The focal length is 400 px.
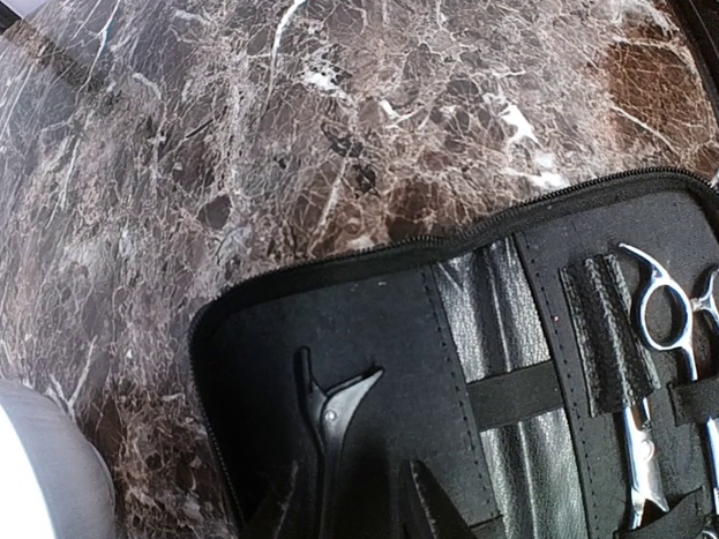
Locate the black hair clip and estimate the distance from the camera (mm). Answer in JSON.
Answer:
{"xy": [323, 424], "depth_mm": 131}

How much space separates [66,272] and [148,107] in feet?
0.345

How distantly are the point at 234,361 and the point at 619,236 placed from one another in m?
0.151

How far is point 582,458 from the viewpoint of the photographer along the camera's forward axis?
11.2 cm

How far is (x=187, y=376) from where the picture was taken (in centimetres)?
15.4

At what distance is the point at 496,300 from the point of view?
0.131 m

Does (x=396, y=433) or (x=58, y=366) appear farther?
(x=58, y=366)

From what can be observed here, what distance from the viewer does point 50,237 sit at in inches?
7.47

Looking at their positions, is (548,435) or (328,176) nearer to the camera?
(548,435)

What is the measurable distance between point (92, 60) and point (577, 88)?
31.0cm

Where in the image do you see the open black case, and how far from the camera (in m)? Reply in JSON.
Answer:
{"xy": [367, 326], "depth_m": 0.135}

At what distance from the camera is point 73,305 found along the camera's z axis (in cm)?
17.6

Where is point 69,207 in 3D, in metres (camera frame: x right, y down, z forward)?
(-0.172, -0.037, 0.190)

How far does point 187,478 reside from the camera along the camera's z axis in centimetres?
14.6

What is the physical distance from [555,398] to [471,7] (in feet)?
0.589

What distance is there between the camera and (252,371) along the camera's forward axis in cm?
14.0

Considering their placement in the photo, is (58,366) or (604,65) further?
(58,366)

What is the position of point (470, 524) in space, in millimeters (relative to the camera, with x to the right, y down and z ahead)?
(39, 88, 114)

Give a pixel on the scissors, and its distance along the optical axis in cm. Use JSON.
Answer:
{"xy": [661, 326], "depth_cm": 11.2}

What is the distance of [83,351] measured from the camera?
0.169 m
